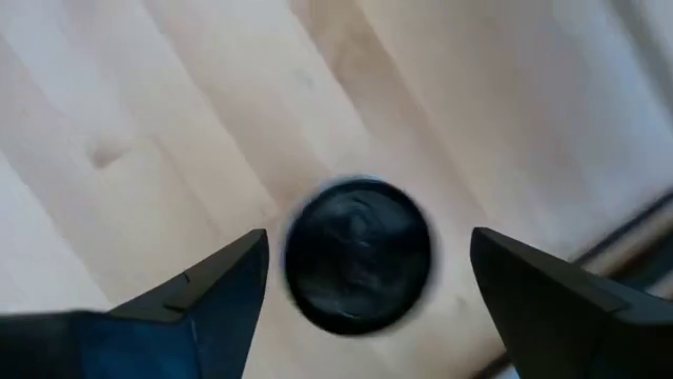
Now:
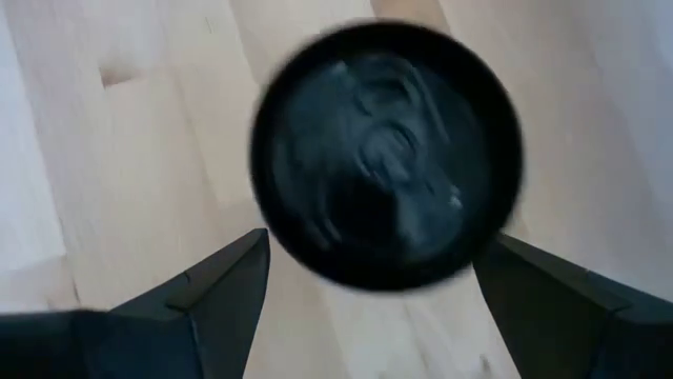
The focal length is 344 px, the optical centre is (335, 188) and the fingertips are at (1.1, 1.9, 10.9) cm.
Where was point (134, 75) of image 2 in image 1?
[122, 152]
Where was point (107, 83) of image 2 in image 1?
[100, 166]
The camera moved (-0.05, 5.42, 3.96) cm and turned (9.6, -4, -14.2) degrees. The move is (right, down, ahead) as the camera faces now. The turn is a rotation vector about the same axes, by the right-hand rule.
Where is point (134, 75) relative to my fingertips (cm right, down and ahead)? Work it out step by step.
Match in image 1: (122, 152)
Lens distortion: small
Without the rotation = (122, 152) rotated by (-9.6, 4, 14.2) degrees = (164, 164)
Parallax in y = 164 - 75 = 89 px
Pixels from centre = 164 - 188 = -24 px
Depth = (focal length * move down - pixels from centre * move ahead) / parallax = (344 * 5.42 - (-24) * 3.96) / 89 = (1864.48 - (-95.04)) / 89 = 1959.52 / 89 = 22.0 cm
Right of the camera ≈ -13.0 cm
Down from the camera ≈ -7.3 cm
From the fingertips = (right, down, depth) - fingertips = (-13.0, -7.3, 22.0) - (1.1, 1.9, 10.9) = (-14.1, -9.2, 11.1) cm
Between the fingers? no
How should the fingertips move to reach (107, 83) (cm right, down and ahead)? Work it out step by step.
Match in image 1: (100, 166)
Lens distortion: small
Without the rotation = (100, 166) rotated by (-9.6, 4, 14.2) degrees = (140, 172)
Parallax in y = 172 - 83 = 89 px
Pixels from centre = 172 - 188 = -16 px
Depth = (focal length * move down - pixels from centre * move ahead) / parallax = (344 * 5.42 - (-16) * 3.96) / 89 = (1864.48 - (-63.36)) / 89 = 1927.84 / 89 = 21.7 cm
Right of the camera ≈ -14.6 cm
Down from the camera ≈ -6.7 cm
From the fingertips = (right, down, depth) - fingertips = (-14.6, -6.7, 21.7) - (1.1, 1.9, 10.9) = (-15.7, -8.6, 10.8) cm
Between the fingers? no
